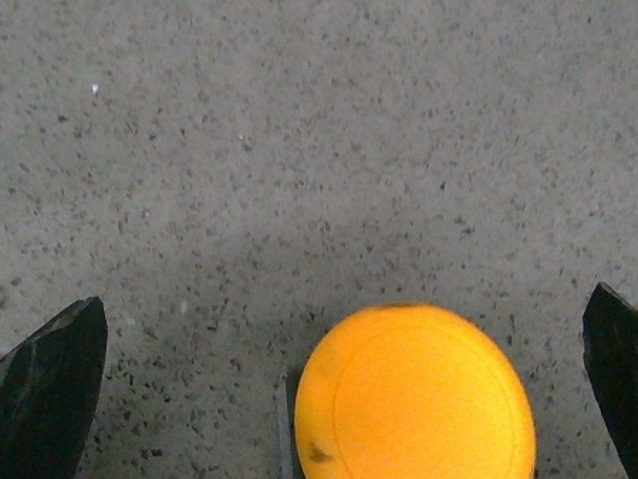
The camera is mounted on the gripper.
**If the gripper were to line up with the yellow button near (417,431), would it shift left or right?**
For the yellow button near (417,431), it's right.

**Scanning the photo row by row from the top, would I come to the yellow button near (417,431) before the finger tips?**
No.

